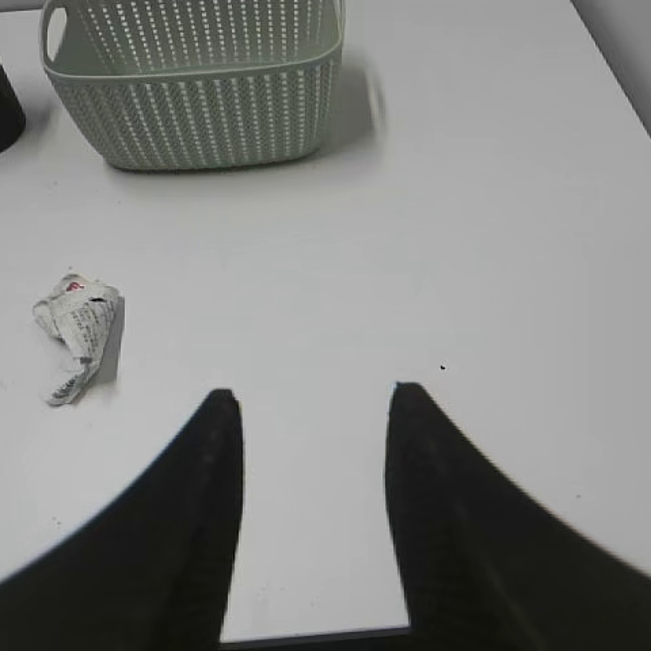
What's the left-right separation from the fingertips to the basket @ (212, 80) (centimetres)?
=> left by 5.9
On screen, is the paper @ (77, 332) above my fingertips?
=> yes
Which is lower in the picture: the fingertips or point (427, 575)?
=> point (427, 575)
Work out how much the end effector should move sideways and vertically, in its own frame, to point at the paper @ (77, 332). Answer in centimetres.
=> left by 13.1 / down by 10.0
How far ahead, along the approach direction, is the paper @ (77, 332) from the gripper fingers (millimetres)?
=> 242
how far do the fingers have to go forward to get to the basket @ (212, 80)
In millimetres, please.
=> 342
